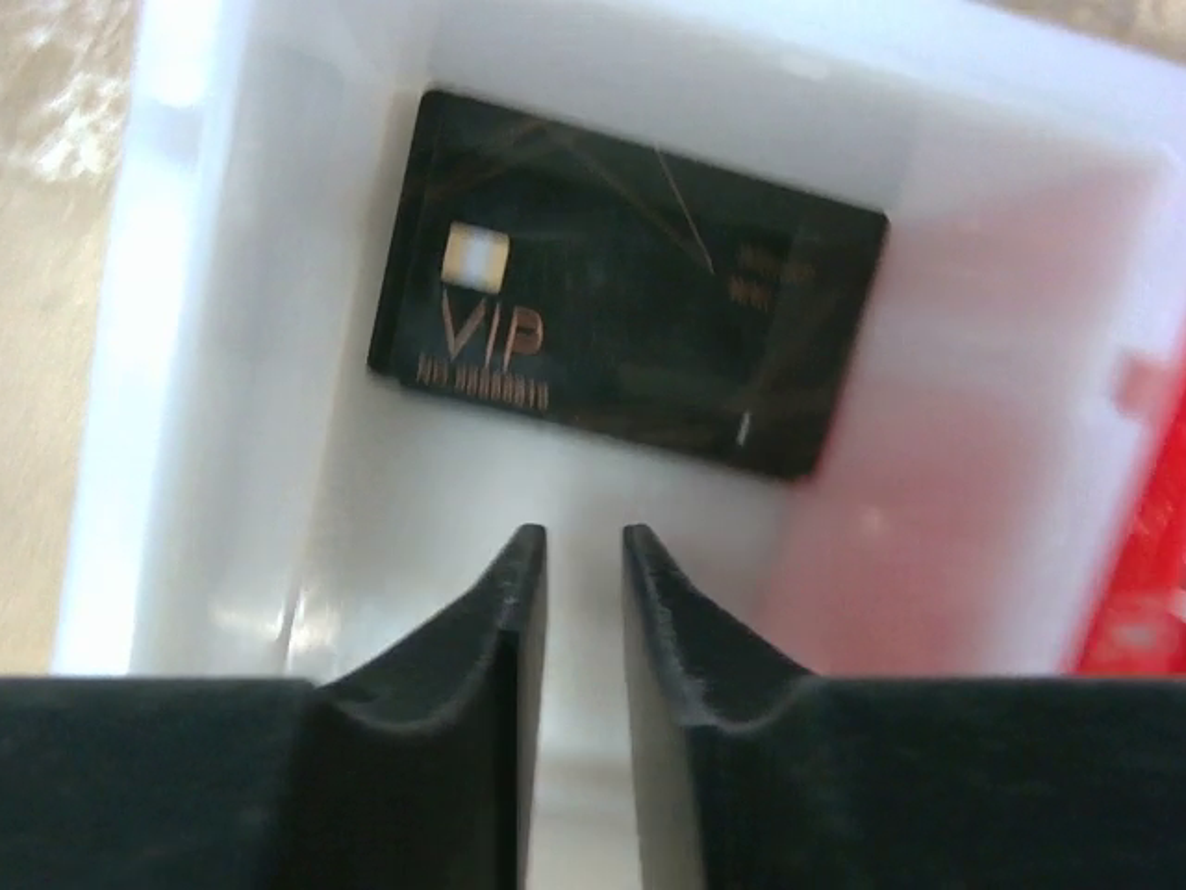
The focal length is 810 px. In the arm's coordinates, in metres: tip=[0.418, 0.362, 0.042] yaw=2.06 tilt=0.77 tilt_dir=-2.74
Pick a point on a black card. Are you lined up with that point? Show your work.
Black card: at (625, 288)
Going straight down, the gripper lands at: (576, 517)
Error right in the picture ≈ 0.008 m
Error up in the picture ≈ 0.047 m
Picture right, in the arm's axes = (cos(yaw), sin(yaw)) = (cos(2.06), sin(2.06)) = (-0.470, 0.883)
Picture up, in the arm's axes = (-sin(yaw), cos(yaw)) = (-0.883, -0.470)
Move = error right × picture right + error up × picture up = 0.008 × (-0.470, 0.883) + 0.047 × (-0.883, -0.470) = (-0.045, -0.015) m
Target = tip + move = (0.418, 0.362) + (-0.045, -0.015) = (0.373, 0.347) m
Length of the move = √((-0.045)² + (-0.015)²) = 0.047 m
Lined up (within 0.02 m)? 0.047 ≥ 0.02, so no
